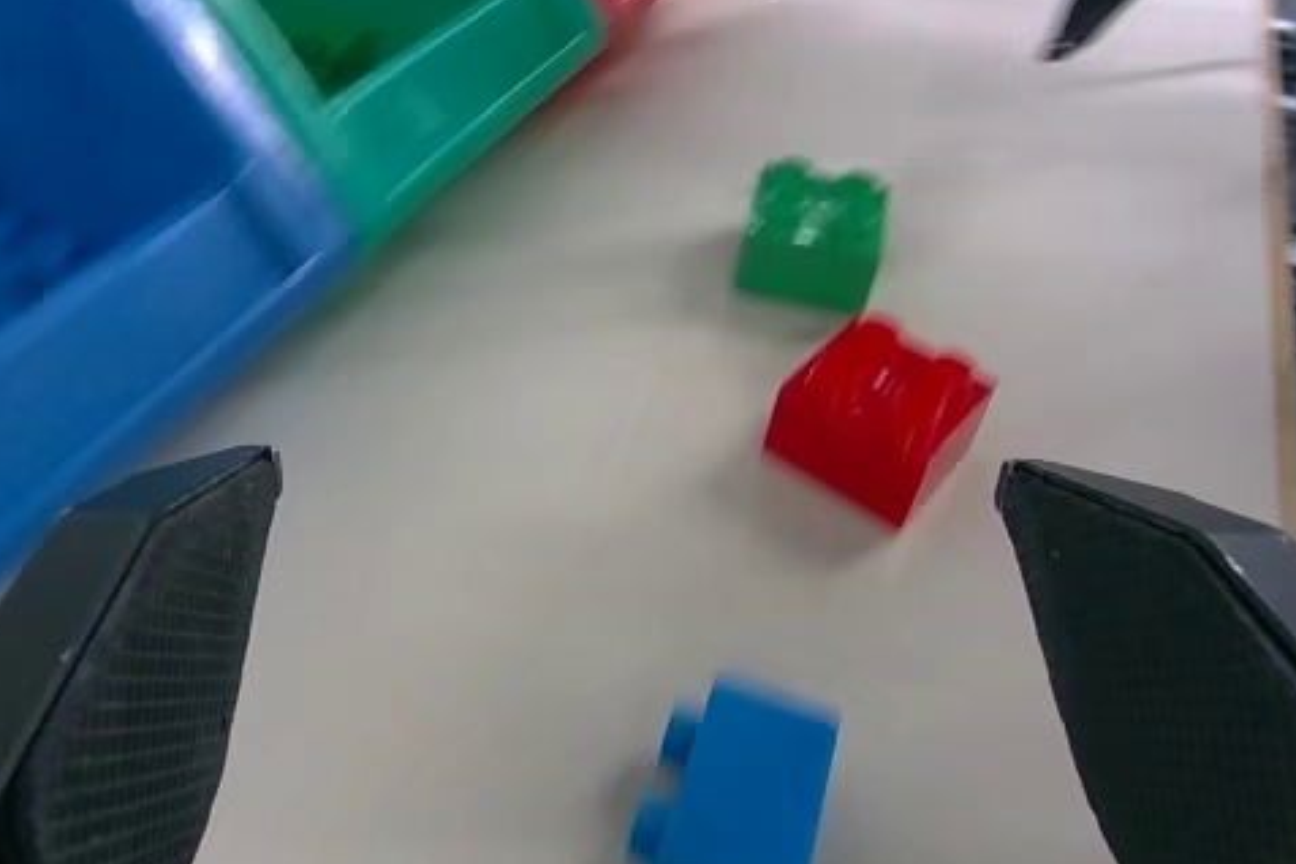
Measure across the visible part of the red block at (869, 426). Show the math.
Physical size ≈ 3.5 cm
Edge pixels: (833, 487), (918, 345)
Size in pixels = √((918 - 833)² + (487 - 345)²) = 165 px
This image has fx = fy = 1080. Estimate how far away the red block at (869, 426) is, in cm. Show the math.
Distance from the camera = focal length · physical size / size in pixels = 1080 · 3.5 / 165 = 22.9 cm
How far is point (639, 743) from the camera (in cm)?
17.5
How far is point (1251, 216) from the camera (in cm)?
30.2
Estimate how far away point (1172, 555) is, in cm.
7.6
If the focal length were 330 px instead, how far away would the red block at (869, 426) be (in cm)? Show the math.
Distance from the camera = focal length · physical size / size in pixels = 330 · 3.5 / 165 = 7.0 cm
